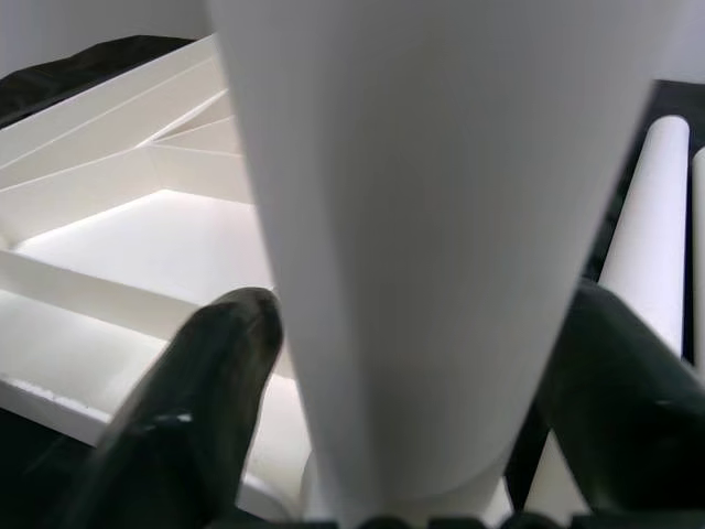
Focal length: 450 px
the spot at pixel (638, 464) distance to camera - 6.2 centimeters
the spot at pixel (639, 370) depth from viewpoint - 6.4 centimeters
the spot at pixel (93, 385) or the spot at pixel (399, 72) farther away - the spot at pixel (93, 385)
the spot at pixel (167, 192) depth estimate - 29.3 centimeters
